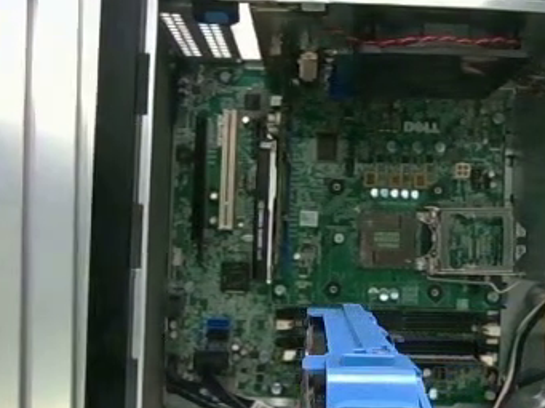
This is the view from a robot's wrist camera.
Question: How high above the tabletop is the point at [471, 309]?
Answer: 2.2 centimeters.

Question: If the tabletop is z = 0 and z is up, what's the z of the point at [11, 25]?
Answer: 0.0 centimeters.

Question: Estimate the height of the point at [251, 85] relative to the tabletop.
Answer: 2.0 centimeters.

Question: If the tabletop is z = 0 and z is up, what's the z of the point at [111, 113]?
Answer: 17.7 centimeters.

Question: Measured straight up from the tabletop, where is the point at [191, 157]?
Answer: 2.2 centimeters.

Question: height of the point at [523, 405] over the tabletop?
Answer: 1.9 centimeters.

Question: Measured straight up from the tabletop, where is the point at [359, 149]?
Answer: 2.1 centimeters.

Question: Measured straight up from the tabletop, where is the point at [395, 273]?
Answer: 2.1 centimeters.

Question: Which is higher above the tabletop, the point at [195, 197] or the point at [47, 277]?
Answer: The point at [195, 197].

